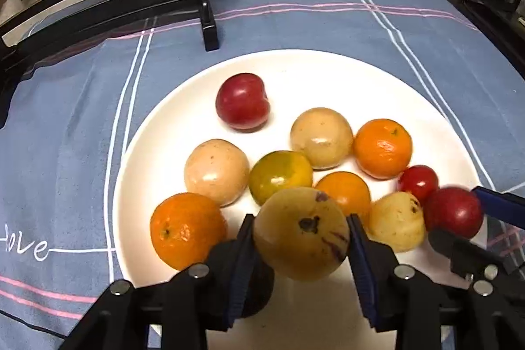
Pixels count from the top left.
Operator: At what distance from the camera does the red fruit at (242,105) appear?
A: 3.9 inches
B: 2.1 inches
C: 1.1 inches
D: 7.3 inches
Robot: D
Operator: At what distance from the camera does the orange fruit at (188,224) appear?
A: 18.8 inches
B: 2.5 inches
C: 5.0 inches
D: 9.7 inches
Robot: C
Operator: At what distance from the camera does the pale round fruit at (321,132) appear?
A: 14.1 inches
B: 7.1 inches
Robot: B
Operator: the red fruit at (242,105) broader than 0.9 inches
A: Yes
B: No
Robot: A
